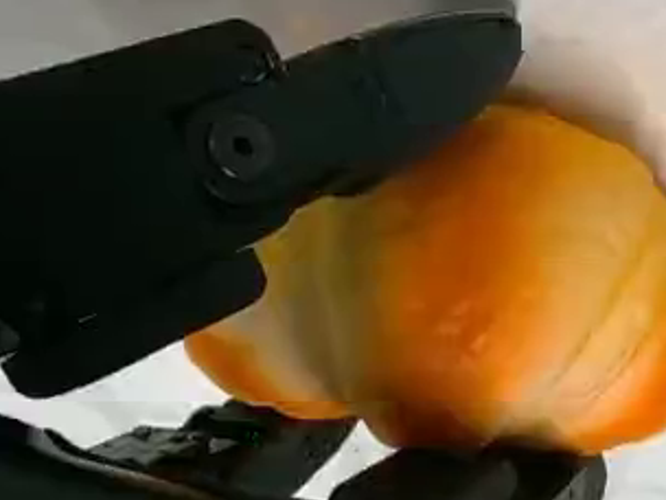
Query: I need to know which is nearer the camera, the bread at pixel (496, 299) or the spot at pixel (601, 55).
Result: bread at pixel (496, 299)
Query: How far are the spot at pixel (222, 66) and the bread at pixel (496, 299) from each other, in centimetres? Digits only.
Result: 4.1
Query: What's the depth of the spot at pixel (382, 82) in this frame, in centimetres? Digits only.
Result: 9.2
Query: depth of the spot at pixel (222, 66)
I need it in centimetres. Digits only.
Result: 8.4
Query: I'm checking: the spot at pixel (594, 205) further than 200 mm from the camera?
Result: No
